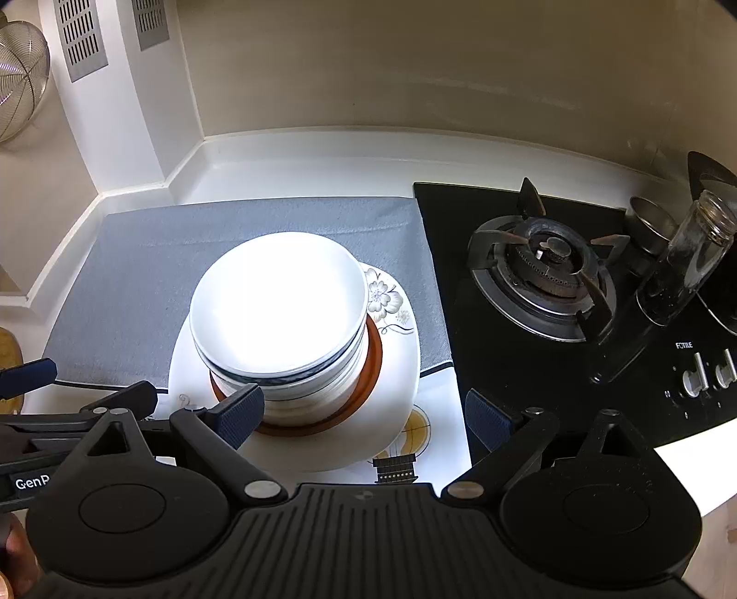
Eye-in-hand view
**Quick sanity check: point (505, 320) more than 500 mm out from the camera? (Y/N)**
N

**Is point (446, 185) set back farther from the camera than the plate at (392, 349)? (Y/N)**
Y

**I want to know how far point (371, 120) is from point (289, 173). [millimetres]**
162 mm or so.

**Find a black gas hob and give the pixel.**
(547, 276)

